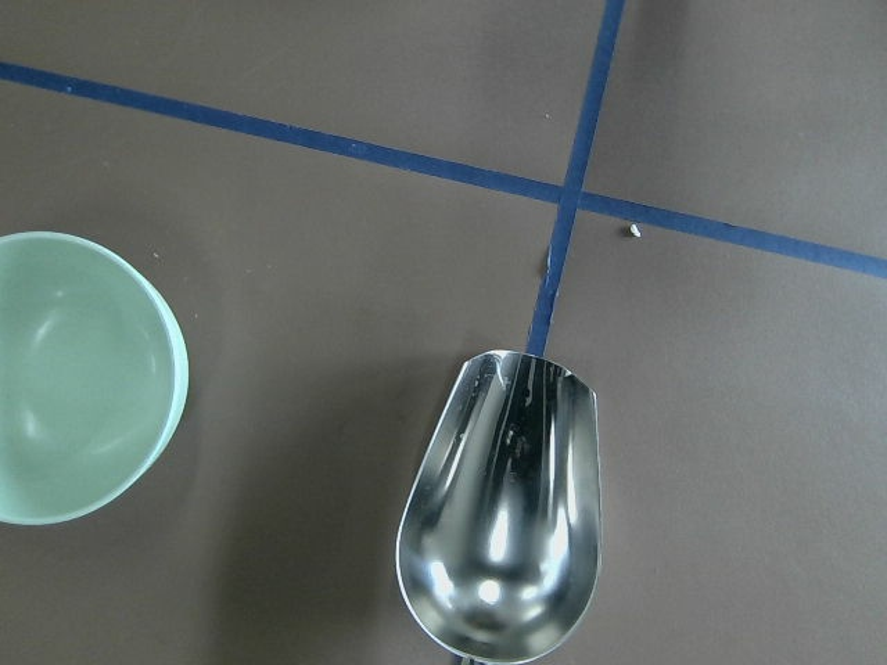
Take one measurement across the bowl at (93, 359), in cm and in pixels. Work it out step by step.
True span ≈ 12.6 cm
Edge pixels: (94, 244), (94, 509)
Span in the image = 509 - 244 = 265 px
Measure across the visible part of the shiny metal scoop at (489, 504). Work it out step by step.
True span ≈ 9.7 cm
Edge pixels: (413, 485), (600, 532)
Span in the image = √((600 - 413)² + (532 - 485)²) = 193 px
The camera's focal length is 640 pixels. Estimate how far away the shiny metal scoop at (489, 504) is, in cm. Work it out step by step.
Distance from the camera = focal length · true span / span in the image = 640 · 9.7 / 193 = 32.2 cm
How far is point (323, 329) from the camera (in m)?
0.348
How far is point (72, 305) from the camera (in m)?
0.344
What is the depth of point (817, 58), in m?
0.351
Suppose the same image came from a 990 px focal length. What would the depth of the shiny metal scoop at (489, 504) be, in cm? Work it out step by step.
Distance from the camera = focal length · true span / span in the image = 990 · 9.7 / 193 = 49.8 cm
